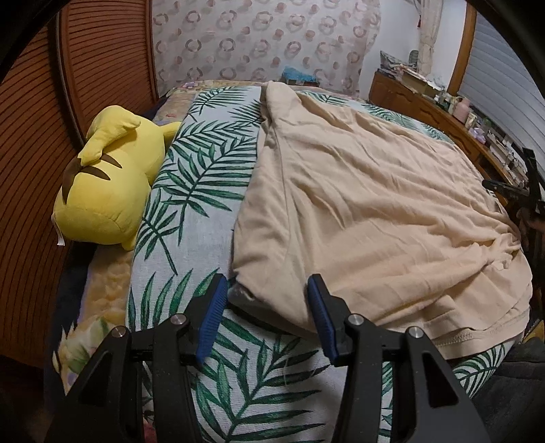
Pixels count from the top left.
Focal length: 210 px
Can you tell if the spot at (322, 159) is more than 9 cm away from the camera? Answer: yep
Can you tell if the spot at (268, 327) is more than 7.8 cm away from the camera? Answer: yep
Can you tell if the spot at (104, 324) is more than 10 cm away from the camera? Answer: yep
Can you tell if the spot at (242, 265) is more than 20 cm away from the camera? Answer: nope
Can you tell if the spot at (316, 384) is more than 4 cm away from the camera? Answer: yep
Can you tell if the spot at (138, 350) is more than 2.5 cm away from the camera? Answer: yep
